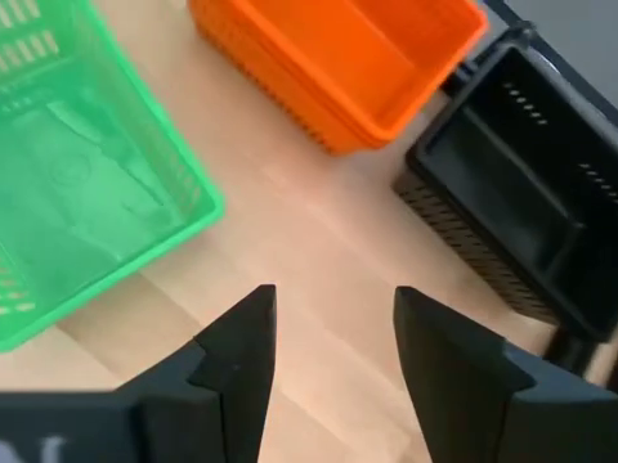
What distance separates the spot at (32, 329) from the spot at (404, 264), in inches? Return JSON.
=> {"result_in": 8.1}
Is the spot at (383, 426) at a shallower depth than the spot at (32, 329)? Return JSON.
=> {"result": false}
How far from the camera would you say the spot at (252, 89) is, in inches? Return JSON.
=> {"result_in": 10.3}
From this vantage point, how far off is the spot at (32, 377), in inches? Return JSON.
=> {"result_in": 8.0}
